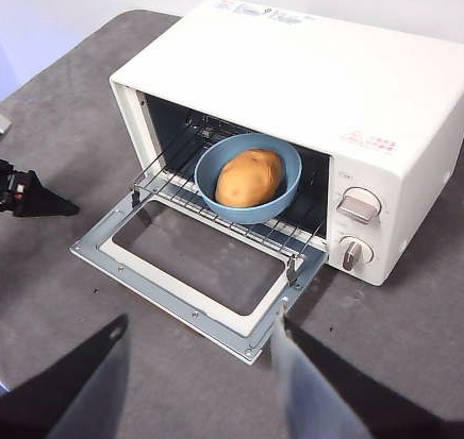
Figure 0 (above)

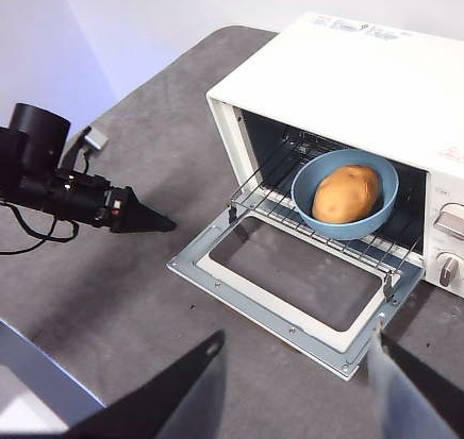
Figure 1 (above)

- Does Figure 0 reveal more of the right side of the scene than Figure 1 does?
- yes
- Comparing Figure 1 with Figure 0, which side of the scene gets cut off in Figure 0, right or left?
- left
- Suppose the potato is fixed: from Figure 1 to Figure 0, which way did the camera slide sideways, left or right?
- right
